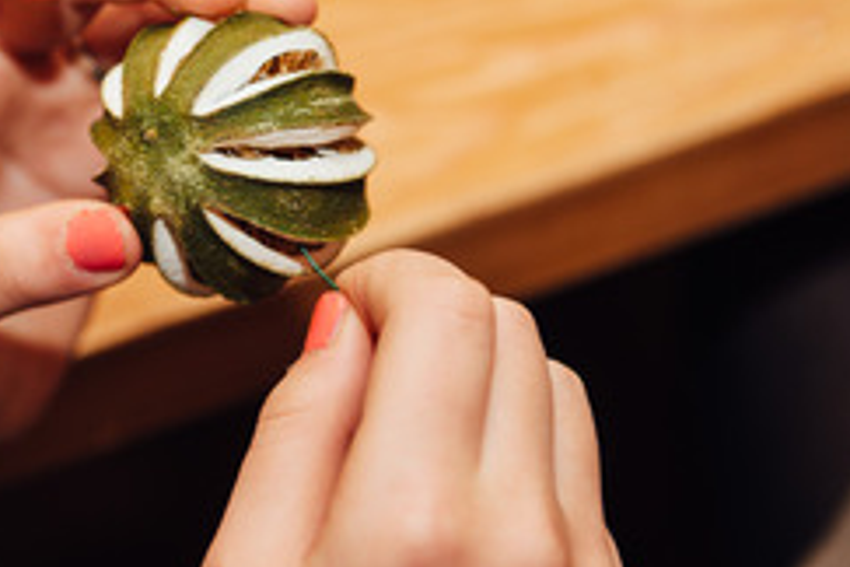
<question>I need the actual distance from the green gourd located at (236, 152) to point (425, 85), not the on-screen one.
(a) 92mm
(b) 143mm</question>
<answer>b</answer>
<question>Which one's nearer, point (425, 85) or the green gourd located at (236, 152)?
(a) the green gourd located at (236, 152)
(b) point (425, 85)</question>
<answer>a</answer>
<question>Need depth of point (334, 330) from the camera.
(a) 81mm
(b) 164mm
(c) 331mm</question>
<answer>c</answer>
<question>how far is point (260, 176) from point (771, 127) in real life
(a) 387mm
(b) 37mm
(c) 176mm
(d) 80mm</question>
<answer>c</answer>
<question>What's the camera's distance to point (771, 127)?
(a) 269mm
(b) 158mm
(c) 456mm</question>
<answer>c</answer>
